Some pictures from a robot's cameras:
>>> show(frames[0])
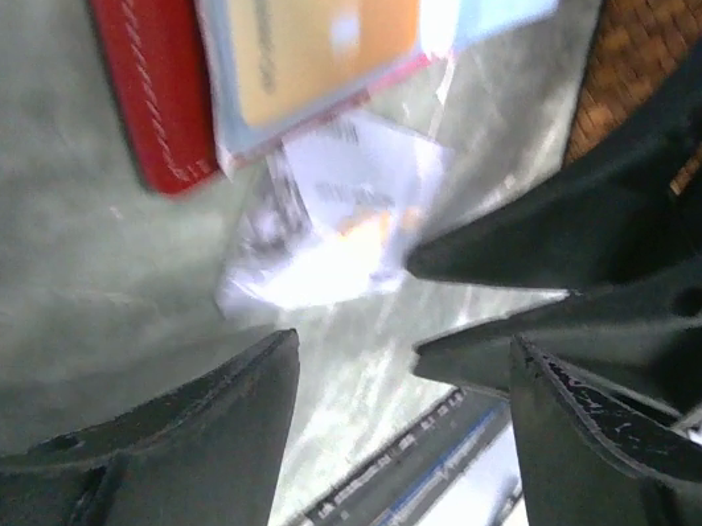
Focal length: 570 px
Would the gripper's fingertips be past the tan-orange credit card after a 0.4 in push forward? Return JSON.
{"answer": false}
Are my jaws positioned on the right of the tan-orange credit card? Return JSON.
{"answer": true}
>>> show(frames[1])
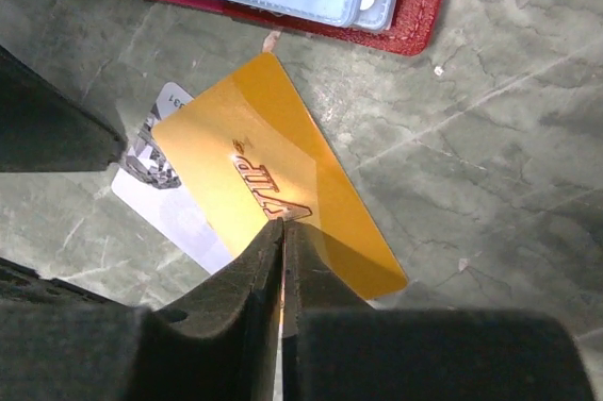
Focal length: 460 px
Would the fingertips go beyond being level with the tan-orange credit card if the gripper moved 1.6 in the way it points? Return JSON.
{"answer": true}
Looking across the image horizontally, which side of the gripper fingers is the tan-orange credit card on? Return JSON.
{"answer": "left"}
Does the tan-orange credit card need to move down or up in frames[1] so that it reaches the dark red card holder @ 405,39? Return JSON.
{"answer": "up"}
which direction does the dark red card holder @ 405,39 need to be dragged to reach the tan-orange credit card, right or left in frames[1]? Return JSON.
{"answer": "left"}
